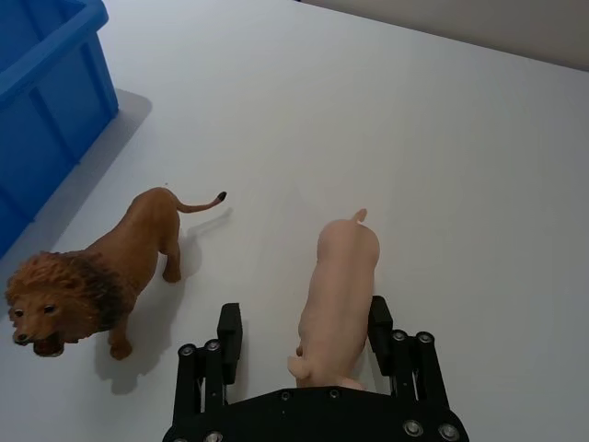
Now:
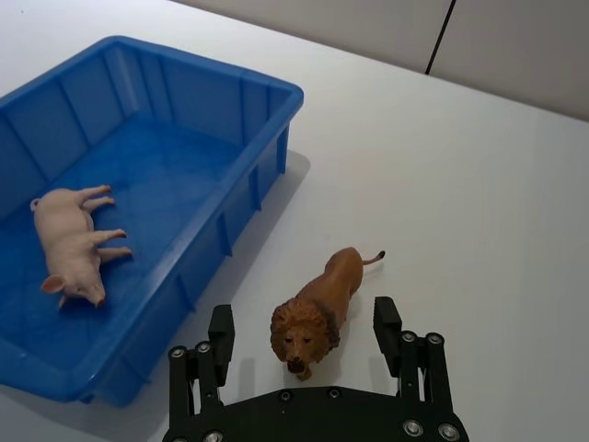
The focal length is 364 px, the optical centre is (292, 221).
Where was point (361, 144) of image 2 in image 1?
[215, 79]
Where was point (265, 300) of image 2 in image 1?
hidden
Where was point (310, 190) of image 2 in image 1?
[148, 135]
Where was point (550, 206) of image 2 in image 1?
[422, 127]
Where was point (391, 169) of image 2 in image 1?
[250, 104]
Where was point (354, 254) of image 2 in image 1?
[163, 195]
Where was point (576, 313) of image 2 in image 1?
[443, 232]
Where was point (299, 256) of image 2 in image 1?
hidden
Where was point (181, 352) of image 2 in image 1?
on the gripper
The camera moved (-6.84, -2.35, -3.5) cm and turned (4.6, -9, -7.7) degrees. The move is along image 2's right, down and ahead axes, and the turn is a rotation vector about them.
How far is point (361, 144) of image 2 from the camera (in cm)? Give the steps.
Match in image 1: (215, 79)
Lens distortion: small
With the camera's turn undone = (215, 79) rotated by (-4.6, 9, 7.7) degrees = (291, 109)
Shift in x = 291 - 361 = -70 px
Pixels from centre = 291 - 292 = -1 px
Depth = (focal length · move right - pixels from centre · move ahead) / shift = (364 · (-6.84) - (-1) · (-3.5)) / (-70) = (-2489.76 - 3.5) / (-70) = -2493.26 / (-70) = 35.6 cm
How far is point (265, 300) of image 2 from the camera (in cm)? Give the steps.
Match in image 1: hidden, so can't triangulate
Depth by eye ≈ 24.0 cm
